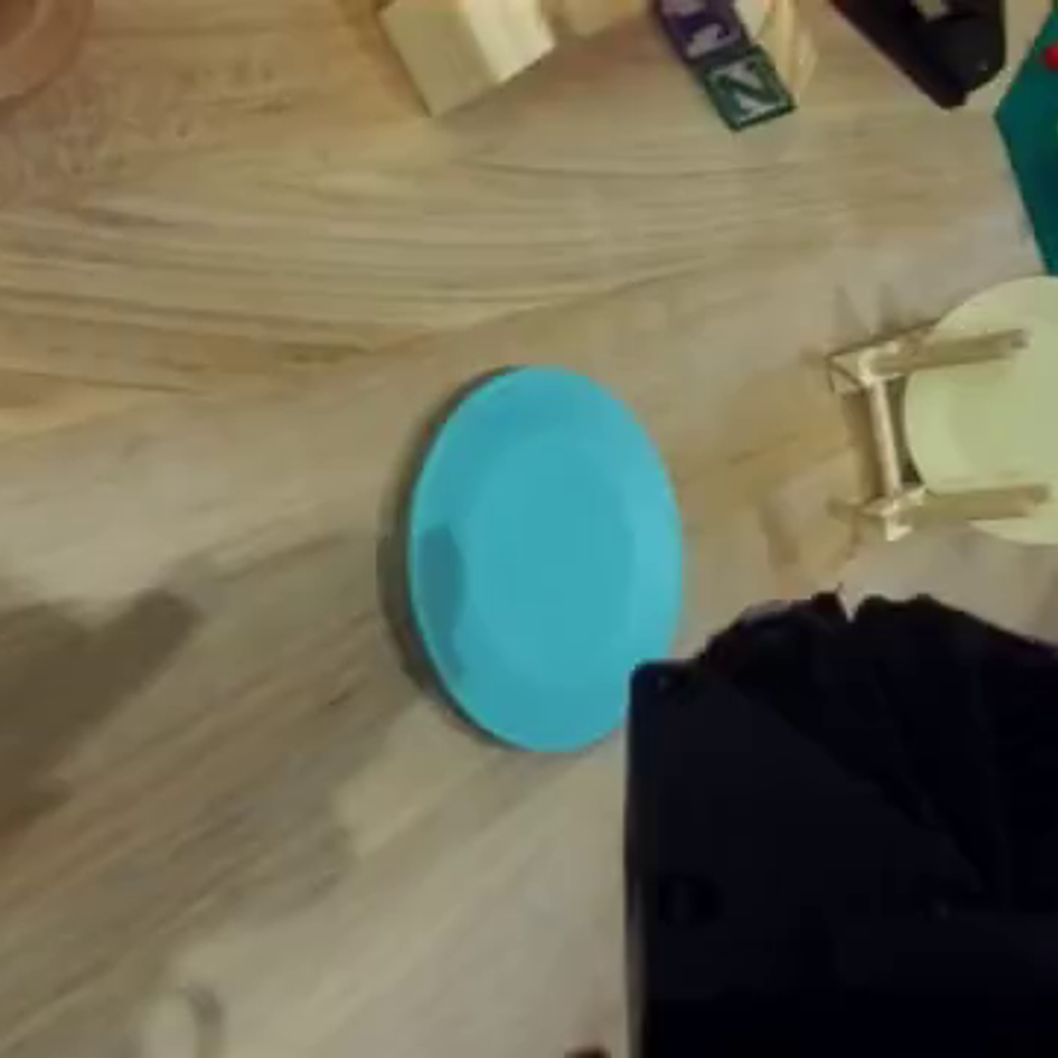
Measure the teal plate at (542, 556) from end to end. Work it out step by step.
Physical span ≈ 11.3 cm
Edges: (531, 365), (531, 750)
Apparent span = 750 − 365 = 385 px
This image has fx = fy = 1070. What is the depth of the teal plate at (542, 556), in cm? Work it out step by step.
Depth = focal length × physical span ÷ apparent span = 1070 × 11.3 ÷ 385 = 31.4 cm
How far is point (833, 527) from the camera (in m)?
0.458
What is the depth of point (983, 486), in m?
0.478
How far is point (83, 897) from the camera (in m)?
0.223
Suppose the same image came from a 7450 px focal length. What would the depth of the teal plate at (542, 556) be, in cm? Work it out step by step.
Depth = focal length × physical span ÷ apparent span = 7450 × 11.3 ÷ 385 = 218.7 cm
